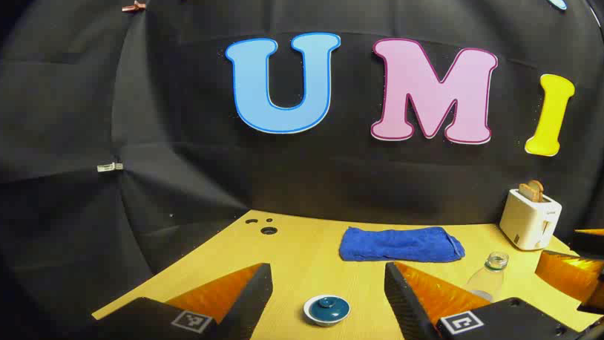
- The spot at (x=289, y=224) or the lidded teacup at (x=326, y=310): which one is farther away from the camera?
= spot at (x=289, y=224)
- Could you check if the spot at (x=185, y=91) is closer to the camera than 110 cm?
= yep
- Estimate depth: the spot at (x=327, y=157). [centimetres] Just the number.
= 69.0
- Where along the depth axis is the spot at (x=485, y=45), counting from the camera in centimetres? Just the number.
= 40.5
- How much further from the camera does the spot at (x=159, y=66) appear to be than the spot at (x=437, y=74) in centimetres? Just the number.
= 20.6
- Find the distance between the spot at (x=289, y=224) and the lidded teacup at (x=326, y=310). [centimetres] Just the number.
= 48.5
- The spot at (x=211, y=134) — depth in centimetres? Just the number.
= 76.4
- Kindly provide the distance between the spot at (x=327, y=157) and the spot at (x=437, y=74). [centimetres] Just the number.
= 40.1
